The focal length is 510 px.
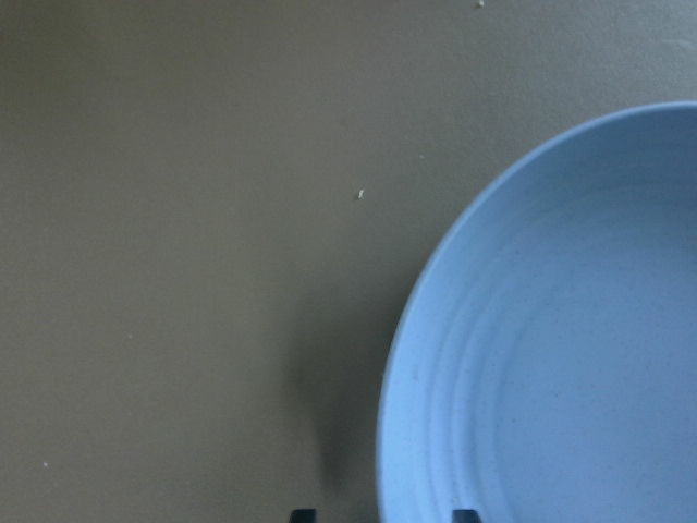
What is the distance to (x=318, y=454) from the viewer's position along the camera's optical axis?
0.568 feet

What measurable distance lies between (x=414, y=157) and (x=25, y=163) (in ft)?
0.45

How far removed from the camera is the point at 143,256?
0.17 m

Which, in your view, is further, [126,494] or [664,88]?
[664,88]

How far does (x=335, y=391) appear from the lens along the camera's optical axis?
17.6 centimetres

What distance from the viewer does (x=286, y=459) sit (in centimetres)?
17.2

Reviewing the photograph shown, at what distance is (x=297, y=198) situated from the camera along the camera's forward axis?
0.18 metres

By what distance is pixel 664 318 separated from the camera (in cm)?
18.7

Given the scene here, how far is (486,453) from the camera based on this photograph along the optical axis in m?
0.18

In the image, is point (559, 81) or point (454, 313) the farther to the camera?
point (559, 81)

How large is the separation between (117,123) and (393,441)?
14.5 cm

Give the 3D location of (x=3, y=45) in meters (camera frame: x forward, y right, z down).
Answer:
(0.179, -0.123, -0.078)

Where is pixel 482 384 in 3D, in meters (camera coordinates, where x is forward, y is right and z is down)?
(0.177, 0.047, 0.042)

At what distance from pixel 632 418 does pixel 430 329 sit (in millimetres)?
83

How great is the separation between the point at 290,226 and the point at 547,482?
5.02 inches

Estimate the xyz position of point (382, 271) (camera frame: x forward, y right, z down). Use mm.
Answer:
(182, 12, 3)

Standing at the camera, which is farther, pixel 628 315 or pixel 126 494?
pixel 628 315

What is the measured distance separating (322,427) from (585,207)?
0.12m

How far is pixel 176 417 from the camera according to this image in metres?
0.17

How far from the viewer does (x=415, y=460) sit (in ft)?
0.55

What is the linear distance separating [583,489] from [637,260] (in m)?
0.09
